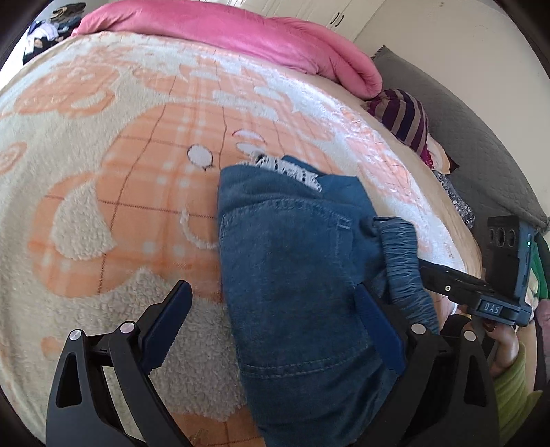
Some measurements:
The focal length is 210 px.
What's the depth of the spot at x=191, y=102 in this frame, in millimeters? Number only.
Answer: 222
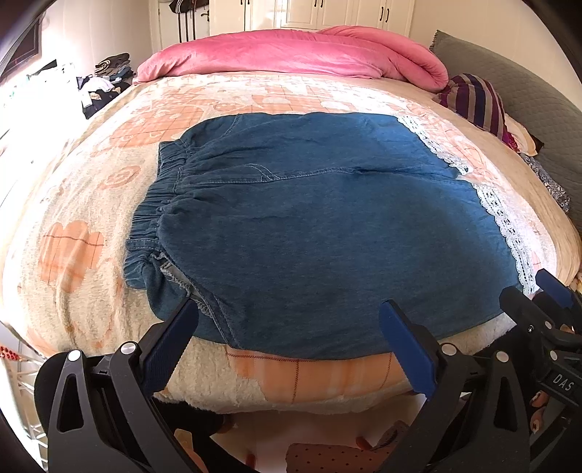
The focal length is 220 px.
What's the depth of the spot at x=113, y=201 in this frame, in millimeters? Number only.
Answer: 206
